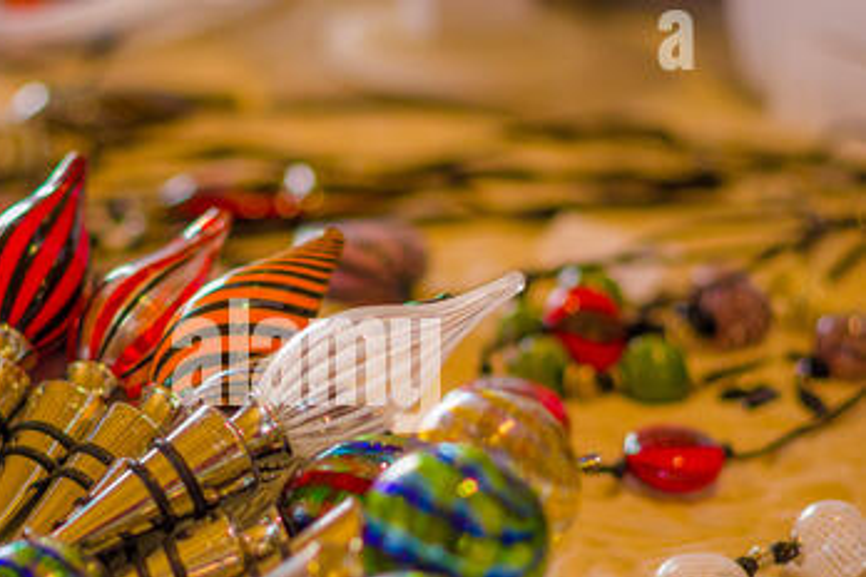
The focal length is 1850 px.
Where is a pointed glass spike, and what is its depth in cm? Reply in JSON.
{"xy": [369, 364], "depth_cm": 39.5}
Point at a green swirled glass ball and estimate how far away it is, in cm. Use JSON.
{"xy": [459, 521], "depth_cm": 34.2}
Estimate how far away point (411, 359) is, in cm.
39.8
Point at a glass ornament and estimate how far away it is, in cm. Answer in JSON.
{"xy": [282, 419], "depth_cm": 39.2}
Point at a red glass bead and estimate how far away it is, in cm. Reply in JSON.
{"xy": [673, 458], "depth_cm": 51.1}
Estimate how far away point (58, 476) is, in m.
0.391
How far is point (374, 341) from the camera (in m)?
0.396
